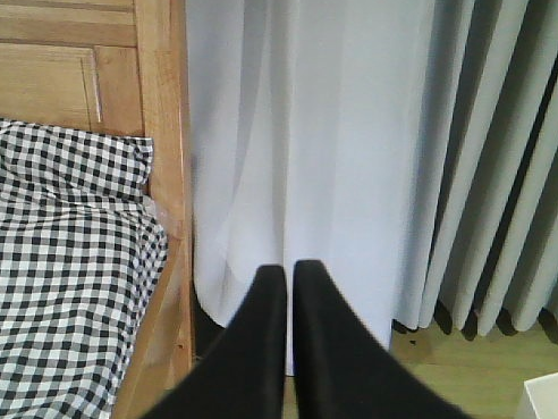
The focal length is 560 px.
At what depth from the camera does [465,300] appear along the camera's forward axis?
52.20 inches

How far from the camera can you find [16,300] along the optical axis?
687 millimetres

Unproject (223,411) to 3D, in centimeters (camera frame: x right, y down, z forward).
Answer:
(-0.6, 2.4, 7.0)

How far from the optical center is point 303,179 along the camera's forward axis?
3.239 ft

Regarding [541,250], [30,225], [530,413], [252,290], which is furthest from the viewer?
[541,250]

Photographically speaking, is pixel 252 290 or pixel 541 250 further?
pixel 541 250

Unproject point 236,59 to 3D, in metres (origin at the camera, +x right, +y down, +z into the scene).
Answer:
(-0.073, -0.258, 0.955)

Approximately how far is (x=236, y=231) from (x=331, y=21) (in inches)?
16.55

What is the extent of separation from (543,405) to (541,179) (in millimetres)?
537

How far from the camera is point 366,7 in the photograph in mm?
883

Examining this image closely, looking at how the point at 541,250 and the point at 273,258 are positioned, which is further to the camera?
the point at 541,250

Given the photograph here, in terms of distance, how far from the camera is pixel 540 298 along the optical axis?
52.40 inches

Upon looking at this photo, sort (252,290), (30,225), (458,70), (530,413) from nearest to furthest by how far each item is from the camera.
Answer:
(252,290)
(530,413)
(30,225)
(458,70)

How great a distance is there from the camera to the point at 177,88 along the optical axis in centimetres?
84.7

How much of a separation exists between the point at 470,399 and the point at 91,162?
937mm

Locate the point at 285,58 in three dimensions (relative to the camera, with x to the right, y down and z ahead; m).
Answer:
(0.010, -0.240, 0.882)

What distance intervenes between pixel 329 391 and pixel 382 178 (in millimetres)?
965

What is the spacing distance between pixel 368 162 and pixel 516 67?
351mm

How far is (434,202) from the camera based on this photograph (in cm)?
116.6

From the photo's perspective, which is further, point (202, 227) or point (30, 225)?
point (202, 227)

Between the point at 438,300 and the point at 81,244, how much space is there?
3.247 ft

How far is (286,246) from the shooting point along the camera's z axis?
1.032 metres

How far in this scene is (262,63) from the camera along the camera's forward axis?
942mm
